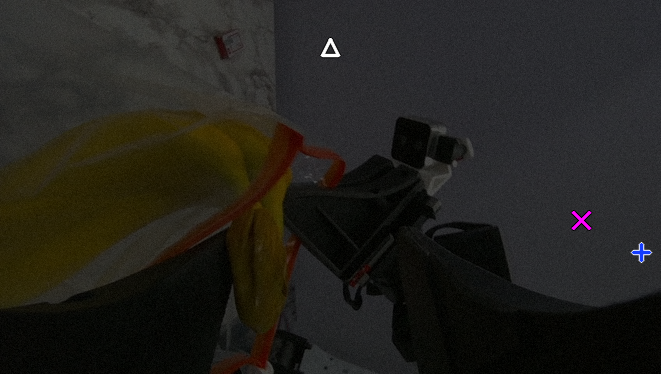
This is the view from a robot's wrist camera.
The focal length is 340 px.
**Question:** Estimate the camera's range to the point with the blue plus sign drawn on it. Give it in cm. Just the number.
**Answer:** 62.5

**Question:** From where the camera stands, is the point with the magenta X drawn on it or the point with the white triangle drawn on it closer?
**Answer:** point with the magenta X drawn on it

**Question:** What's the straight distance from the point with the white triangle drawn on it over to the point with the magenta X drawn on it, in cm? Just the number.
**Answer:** 65.6

